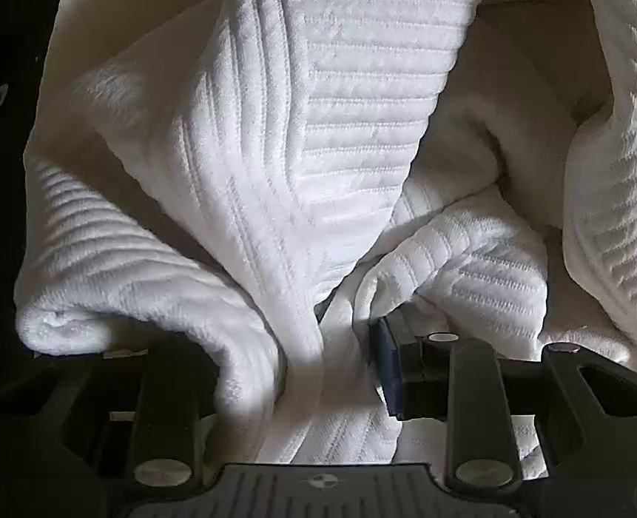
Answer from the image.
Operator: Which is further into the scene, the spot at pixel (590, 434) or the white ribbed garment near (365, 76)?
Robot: The white ribbed garment near (365, 76).
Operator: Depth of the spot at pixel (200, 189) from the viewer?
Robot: 9.2 centimeters.
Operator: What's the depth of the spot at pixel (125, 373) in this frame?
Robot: 9.0 centimeters.
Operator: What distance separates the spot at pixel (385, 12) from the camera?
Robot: 9.2 centimeters.
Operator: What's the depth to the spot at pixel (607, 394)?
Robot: 8.3 centimeters.
